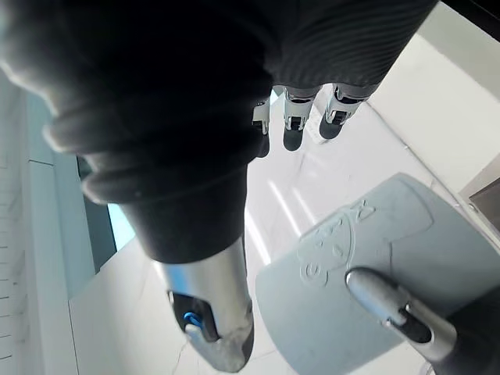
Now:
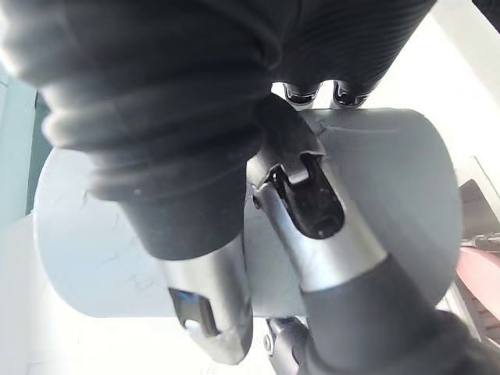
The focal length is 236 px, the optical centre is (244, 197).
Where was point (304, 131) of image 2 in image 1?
moved
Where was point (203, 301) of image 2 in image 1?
moved
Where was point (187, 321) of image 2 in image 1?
on the gripper
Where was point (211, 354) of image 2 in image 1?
on the gripper
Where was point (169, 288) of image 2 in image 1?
on the gripper
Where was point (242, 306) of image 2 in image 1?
on the gripper
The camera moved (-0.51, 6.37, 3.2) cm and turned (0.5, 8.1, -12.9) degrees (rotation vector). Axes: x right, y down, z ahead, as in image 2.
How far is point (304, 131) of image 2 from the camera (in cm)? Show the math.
In image 1: it moved, so can't triangulate
Estimated depth ≈ 6.9 cm
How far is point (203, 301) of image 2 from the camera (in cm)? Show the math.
In image 1: it moved, so can't triangulate
Estimated depth ≈ 6.7 cm
